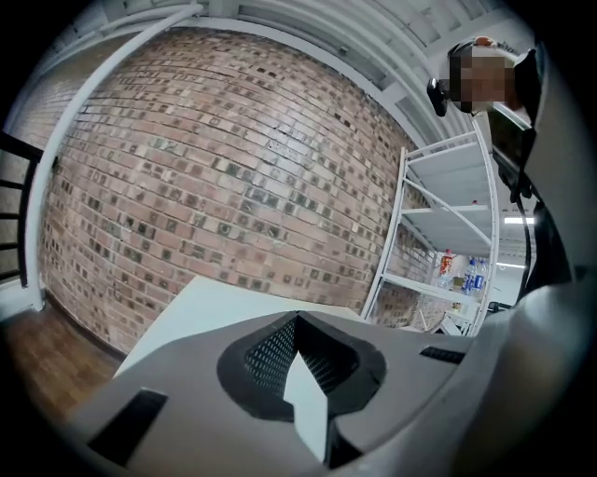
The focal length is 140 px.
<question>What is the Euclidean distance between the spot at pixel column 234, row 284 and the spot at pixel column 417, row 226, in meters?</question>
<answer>around 1.401 m</answer>
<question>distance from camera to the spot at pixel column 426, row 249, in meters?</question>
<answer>around 1.245 m</answer>
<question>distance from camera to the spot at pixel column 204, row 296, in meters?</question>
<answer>around 0.406 m</answer>
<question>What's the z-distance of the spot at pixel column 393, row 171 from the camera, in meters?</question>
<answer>around 0.897 m</answer>
